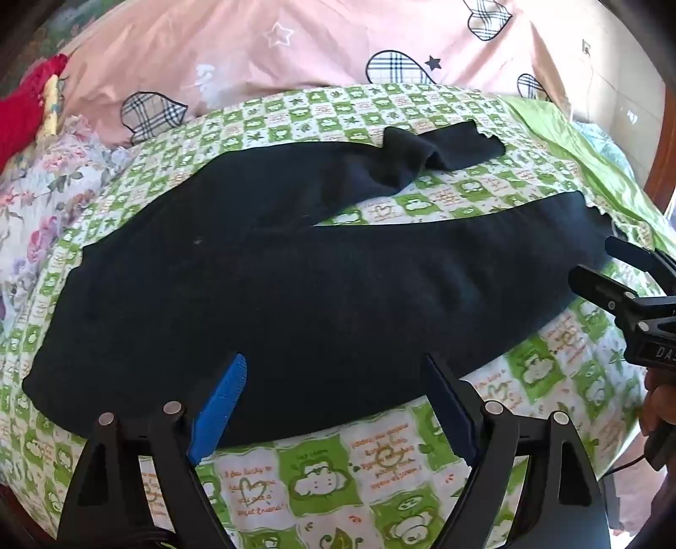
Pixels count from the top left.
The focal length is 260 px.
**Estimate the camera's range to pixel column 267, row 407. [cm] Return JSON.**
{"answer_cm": 13.6}

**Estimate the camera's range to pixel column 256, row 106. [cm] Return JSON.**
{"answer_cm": 39.9}

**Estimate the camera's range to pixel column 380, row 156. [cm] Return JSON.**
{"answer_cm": 30.5}

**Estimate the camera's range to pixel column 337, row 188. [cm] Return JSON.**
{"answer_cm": 25.5}

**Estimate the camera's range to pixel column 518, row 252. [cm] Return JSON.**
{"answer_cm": 18.6}

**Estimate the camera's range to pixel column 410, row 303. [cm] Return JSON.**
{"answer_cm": 17.4}

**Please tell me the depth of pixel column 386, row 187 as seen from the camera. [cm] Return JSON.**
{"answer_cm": 26.4}

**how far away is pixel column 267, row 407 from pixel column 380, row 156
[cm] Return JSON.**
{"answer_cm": 30.8}

